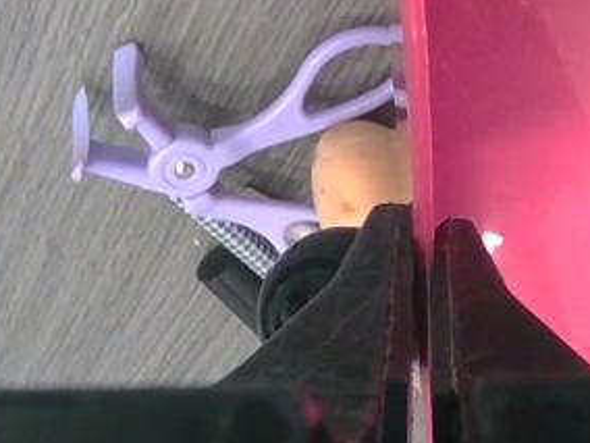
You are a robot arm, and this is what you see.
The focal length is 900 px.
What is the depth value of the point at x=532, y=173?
0.182 meters or so.
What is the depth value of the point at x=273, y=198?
0.274 meters or so.
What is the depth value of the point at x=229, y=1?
0.230 meters or so.
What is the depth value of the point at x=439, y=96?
0.171 meters or so.
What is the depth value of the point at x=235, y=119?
0.257 meters or so.
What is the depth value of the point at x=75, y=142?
0.241 meters or so.
